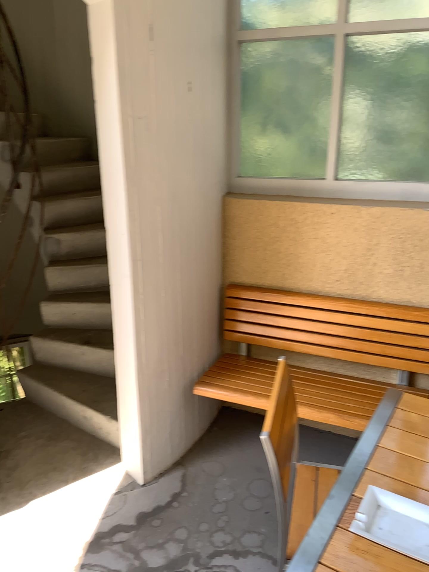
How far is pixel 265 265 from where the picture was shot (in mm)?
2490

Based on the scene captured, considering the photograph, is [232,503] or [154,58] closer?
[154,58]

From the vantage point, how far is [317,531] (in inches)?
42.8

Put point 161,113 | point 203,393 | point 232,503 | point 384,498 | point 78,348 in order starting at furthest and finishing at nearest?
point 78,348 > point 203,393 > point 232,503 > point 161,113 > point 384,498

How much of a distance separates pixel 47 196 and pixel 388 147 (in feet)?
7.56

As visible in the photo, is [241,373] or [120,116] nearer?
[120,116]

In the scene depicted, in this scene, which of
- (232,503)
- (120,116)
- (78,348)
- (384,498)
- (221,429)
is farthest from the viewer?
(78,348)

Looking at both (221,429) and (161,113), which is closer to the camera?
(161,113)

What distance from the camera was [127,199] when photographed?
1.84m

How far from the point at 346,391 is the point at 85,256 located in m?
1.89

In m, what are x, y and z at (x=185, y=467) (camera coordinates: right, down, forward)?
(-0.14, 0.92, 2.34)

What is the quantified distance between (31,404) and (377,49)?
269 cm

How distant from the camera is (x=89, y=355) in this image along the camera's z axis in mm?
2793

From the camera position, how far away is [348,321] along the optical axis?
2322 millimetres

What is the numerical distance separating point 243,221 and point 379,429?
118 cm

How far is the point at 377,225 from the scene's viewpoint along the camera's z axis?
2211 millimetres

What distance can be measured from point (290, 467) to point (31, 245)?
3476 mm

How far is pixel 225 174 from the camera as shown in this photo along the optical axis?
8.10ft

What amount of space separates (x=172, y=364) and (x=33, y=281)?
2.68 meters

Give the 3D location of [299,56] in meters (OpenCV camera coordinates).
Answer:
(0.41, -1.08, 2.29)

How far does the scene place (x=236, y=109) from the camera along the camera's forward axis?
242 centimetres

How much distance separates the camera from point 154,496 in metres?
2.12

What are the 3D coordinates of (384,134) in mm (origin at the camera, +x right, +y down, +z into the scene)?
(810, -691, 2258)
